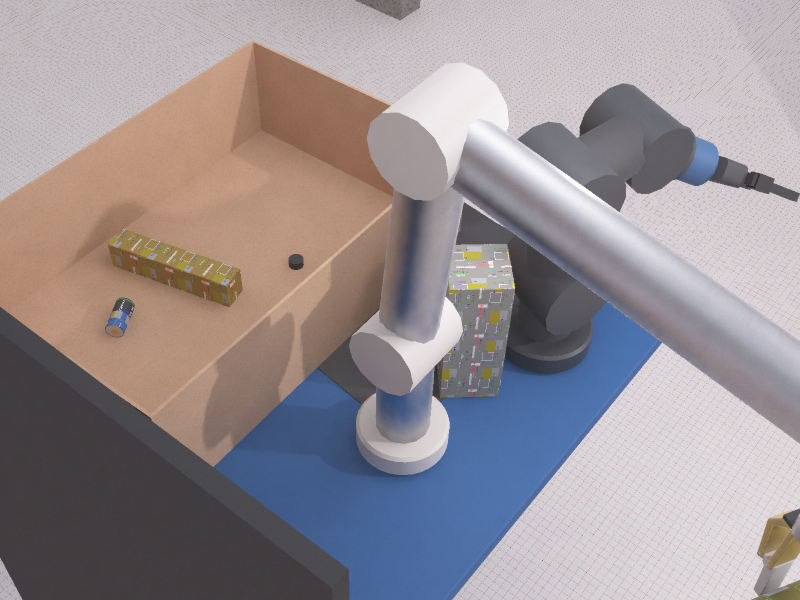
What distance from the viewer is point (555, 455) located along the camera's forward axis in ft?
4.081

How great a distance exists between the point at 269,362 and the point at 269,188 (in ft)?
1.427

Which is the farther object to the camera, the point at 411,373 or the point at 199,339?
the point at 199,339

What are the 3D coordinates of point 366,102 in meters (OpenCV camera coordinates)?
(-0.049, -0.288, 1.470)

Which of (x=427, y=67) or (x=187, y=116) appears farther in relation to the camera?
(x=427, y=67)

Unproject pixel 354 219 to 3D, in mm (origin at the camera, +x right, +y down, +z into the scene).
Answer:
(-69, -122, 1524)

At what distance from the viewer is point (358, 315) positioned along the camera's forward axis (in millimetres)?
1359

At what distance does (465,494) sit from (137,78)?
2.260m

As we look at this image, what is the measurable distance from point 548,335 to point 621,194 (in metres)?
0.244

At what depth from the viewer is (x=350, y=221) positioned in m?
1.520

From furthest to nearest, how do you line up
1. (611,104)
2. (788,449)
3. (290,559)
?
1. (788,449)
2. (611,104)
3. (290,559)

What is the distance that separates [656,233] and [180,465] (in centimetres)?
203.2

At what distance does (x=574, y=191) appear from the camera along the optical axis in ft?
2.757

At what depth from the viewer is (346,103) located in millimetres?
1499

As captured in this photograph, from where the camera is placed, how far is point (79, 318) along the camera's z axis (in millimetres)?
1373

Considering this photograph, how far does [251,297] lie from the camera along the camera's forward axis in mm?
1408

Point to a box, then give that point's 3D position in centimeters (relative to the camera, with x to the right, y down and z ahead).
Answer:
[481,319], at (9.6, 2.3, 119.1)

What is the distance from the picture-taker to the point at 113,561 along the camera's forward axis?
46.12 inches
